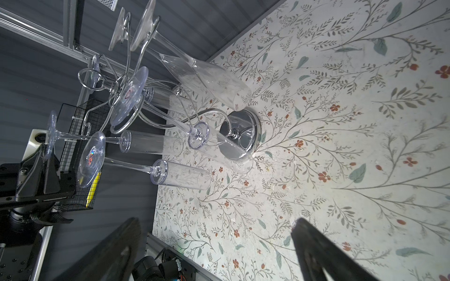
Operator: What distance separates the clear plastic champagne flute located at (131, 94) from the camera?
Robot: 0.166m
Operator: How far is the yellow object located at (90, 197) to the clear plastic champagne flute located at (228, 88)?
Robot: 0.610m
